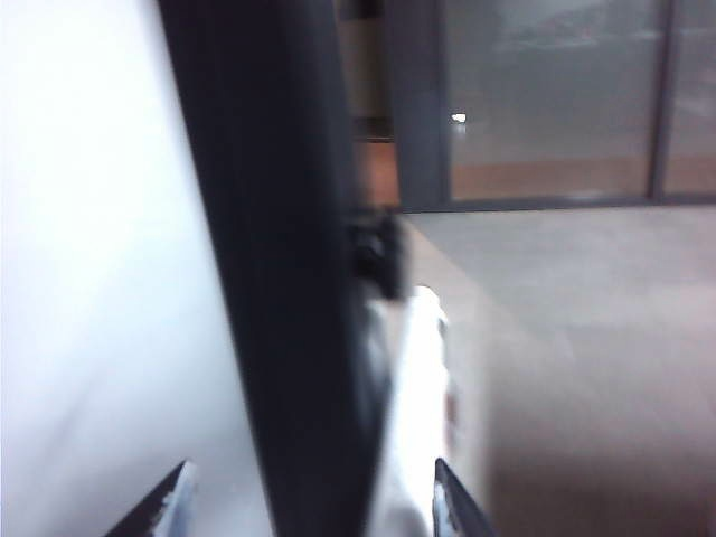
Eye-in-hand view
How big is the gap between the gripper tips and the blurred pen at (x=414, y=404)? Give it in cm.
I'd put it at 5.2 cm.
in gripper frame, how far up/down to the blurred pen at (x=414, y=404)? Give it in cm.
Go 2.5 cm down.
